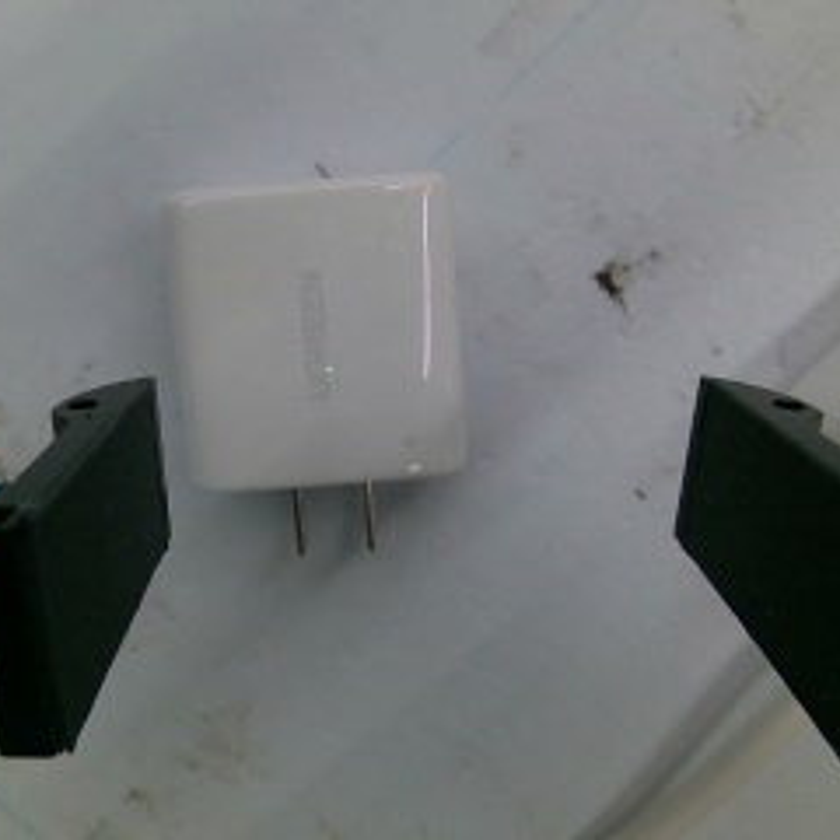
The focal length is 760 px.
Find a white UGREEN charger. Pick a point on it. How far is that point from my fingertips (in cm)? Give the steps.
Where the fingertips would meet: at (425, 433), depth: about 11.2 cm
White UGREEN charger: at (313, 264), depth: about 11.9 cm
Ahead = object depth - fingertip depth = 11.9 - 11.2 = 0.7 cm
Right of the fingertips: about -1.7 cm
Down from the fingertips: about -2.6 cm
Straight-line distance = sqrt(ahead^2 + right^2 + down^2) = sqrt(0.7^2 + (-1.7)^2 + (-2.6)^2) = 3.2 cm
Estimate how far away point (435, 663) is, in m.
0.158
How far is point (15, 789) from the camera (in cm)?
16.1
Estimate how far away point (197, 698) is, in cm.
15.9
